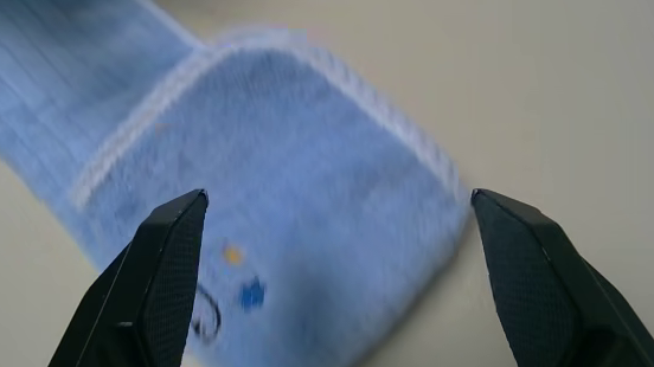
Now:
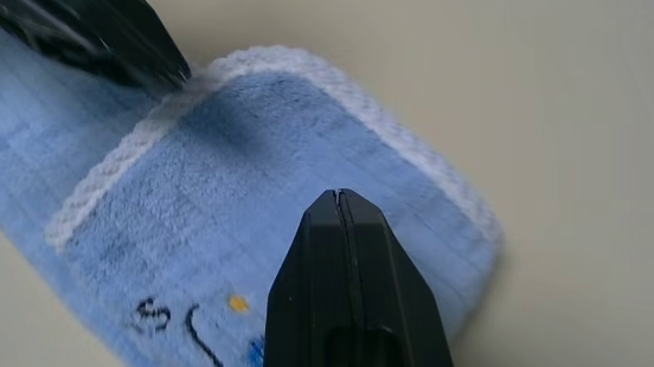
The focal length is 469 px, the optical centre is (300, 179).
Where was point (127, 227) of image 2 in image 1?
[137, 189]
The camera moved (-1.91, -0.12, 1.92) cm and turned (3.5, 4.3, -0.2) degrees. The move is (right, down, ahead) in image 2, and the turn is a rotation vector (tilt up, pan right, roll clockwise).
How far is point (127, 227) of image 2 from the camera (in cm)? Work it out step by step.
Match in image 1: (137, 189)
Lens distortion: small
With the camera's turn undone = (137, 189) rotated by (-3.5, -4.3, 0.2) degrees = (96, 218)
Shift in x = 96 − 127 = -31 px
Pixels from centre = 96 − 300 = -204 px
Depth = (focal length × move right − pixels from centre × move ahead) ÷ shift = (469 × (-1.91) − (-204) × 1.92) ÷ (-31) = (-895.79 − (-391.68)) ÷ (-31) = -504.11 ÷ (-31) = 16.3 cm
